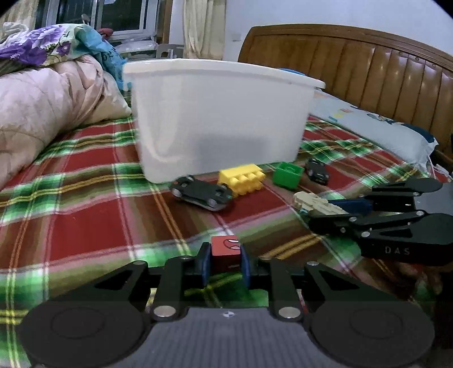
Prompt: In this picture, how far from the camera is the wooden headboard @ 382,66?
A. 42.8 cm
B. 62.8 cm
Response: B. 62.8 cm

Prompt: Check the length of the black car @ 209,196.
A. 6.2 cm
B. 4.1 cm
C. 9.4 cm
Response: A. 6.2 cm

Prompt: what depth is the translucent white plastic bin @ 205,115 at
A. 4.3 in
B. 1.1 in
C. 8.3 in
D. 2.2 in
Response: C. 8.3 in

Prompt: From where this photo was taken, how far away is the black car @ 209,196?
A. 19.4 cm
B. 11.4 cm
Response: A. 19.4 cm

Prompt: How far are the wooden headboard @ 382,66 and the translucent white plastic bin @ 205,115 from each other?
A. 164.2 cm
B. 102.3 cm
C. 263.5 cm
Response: B. 102.3 cm

